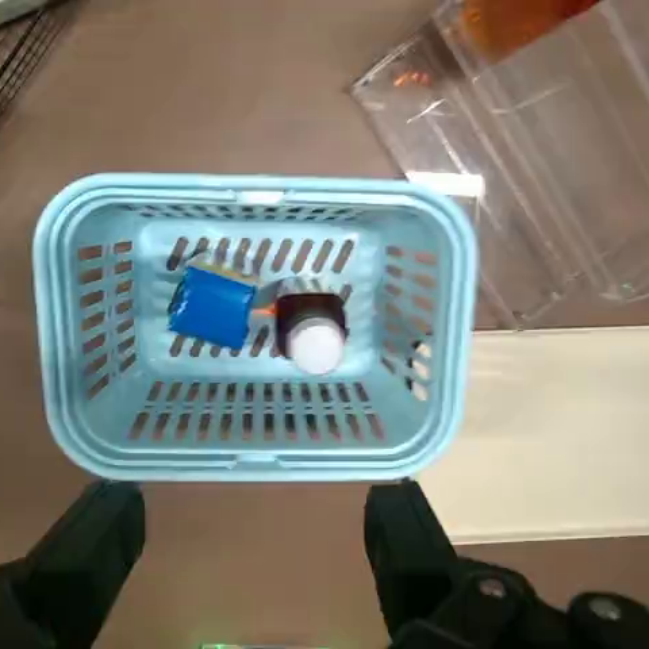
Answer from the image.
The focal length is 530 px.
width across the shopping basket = 32.2 centimeters.
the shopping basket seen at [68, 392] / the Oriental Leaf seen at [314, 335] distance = 19.4 centimeters.
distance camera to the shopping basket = 39.8 centimeters.
